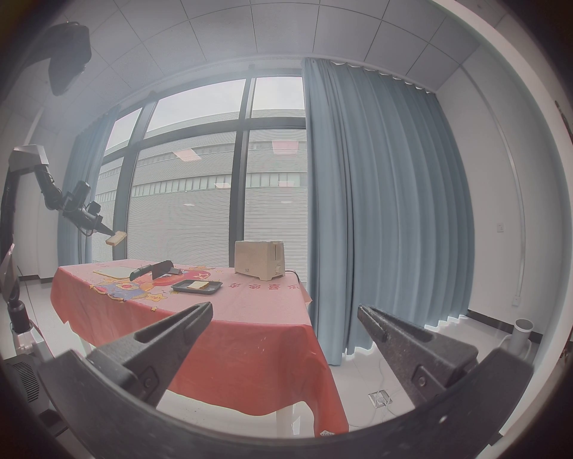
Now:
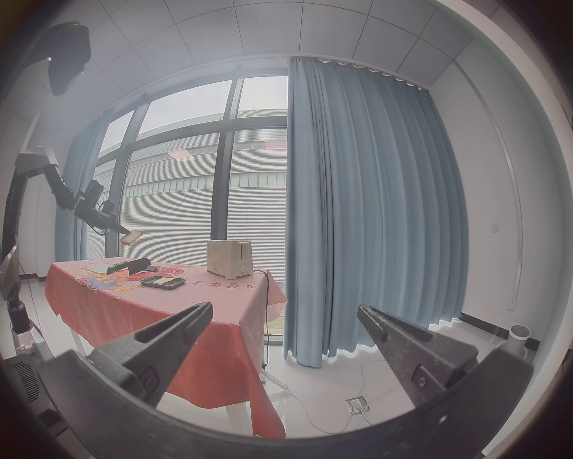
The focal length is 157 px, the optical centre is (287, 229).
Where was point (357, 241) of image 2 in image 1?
[375, 240]
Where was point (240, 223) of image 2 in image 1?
[257, 224]
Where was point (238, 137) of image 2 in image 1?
[251, 136]
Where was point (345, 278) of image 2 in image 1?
[364, 277]
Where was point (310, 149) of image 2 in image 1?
[331, 150]
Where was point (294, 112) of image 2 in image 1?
[312, 113]
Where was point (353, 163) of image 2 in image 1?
[370, 165]
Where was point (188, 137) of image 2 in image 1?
[200, 135]
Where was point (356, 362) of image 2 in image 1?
[373, 358]
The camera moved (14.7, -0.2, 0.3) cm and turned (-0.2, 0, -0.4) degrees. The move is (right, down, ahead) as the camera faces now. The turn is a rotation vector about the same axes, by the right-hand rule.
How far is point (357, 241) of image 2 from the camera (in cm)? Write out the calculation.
Same point in image 1: (375, 240)
Lens distortion: too large to triangulate
Depth ~ 104.3 cm
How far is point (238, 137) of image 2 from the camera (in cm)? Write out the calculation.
Same point in image 1: (251, 136)
Lens distortion: too large to triangulate
Depth ~ 123.8 cm
